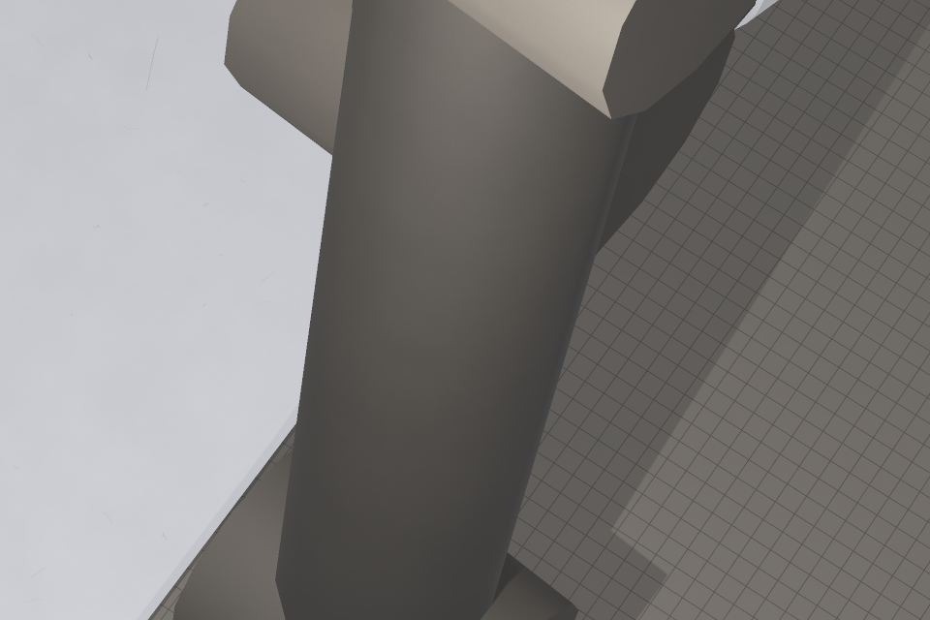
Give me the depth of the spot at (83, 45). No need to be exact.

219 centimeters.

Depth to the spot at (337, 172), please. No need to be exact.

68 centimeters.

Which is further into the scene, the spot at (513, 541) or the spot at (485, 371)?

The spot at (513, 541).

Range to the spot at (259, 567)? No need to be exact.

89 centimeters.

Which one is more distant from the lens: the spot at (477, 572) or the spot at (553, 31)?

The spot at (477, 572).

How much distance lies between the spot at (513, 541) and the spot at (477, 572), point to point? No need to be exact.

27 centimeters.

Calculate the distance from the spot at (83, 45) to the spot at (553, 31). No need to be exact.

168 centimeters.

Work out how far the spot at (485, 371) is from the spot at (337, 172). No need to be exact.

7 centimeters.

